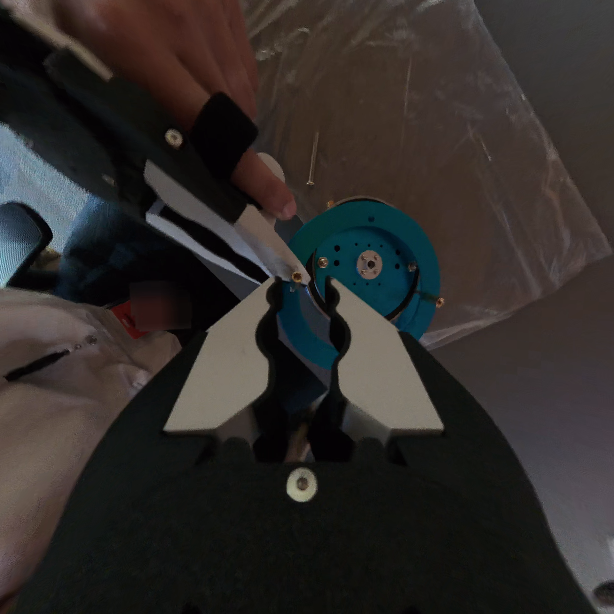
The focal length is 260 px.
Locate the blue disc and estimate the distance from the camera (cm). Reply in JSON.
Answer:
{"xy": [365, 232], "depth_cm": 17.8}

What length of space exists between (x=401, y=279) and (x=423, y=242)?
0.029 meters

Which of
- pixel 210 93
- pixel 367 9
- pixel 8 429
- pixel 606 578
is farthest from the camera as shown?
pixel 606 578

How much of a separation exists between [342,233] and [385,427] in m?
0.136

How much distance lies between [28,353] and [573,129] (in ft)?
1.535

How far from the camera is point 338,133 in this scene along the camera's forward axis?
0.638 feet

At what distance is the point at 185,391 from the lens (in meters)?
0.073

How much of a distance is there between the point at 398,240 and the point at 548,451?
25.0 cm

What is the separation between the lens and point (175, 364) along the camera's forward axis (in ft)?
0.266

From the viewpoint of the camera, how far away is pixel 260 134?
0.198m

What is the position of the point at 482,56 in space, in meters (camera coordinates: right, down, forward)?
(0.121, -0.172, 0.177)

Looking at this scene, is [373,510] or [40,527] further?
[40,527]

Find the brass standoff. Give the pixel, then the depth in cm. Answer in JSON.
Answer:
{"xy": [296, 275], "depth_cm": 15.7}

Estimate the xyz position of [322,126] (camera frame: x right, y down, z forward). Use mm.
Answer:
(12, -136, 194)

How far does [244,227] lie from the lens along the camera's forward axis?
0.406 feet

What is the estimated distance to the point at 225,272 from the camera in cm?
22.5

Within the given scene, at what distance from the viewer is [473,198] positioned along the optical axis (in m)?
0.198

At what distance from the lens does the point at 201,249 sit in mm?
161

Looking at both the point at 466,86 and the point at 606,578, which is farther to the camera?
the point at 606,578
